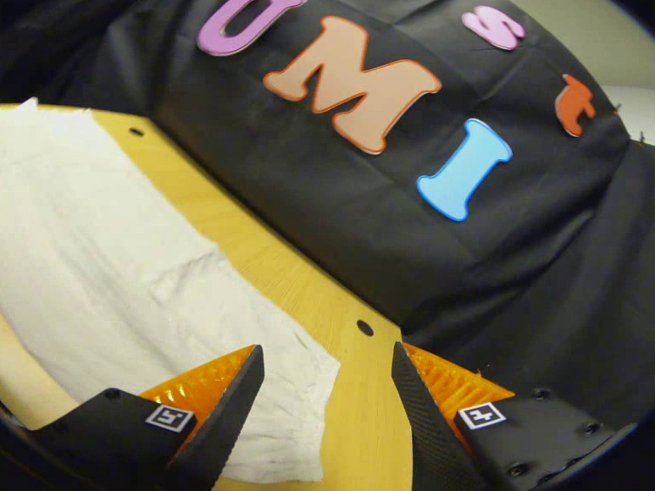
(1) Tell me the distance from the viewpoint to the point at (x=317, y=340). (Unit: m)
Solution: Somewhere near 0.467 m.
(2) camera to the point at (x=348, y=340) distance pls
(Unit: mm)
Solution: 535 mm.
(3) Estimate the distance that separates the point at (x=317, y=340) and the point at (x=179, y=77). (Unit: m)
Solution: Close to 0.865 m.
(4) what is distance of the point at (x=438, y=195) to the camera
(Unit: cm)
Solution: Maybe 58.1 cm.
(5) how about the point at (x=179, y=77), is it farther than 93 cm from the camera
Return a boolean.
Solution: False
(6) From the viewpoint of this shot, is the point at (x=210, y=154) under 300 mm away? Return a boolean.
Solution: False
